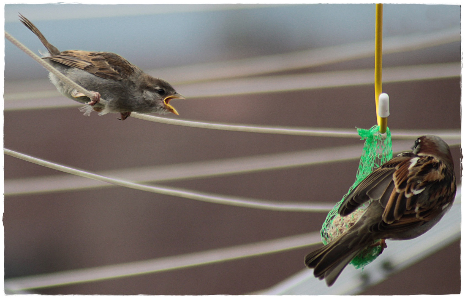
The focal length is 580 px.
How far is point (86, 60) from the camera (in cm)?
45.0
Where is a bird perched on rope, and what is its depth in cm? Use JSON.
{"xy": [107, 81], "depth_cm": 44.4}
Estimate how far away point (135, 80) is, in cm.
45.2
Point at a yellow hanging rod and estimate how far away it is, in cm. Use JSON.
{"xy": [379, 64], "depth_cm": 44.0}
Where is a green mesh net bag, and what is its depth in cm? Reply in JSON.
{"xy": [365, 167], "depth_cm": 47.7}
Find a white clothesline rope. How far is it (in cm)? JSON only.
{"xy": [182, 192], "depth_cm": 50.2}
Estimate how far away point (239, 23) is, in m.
0.72
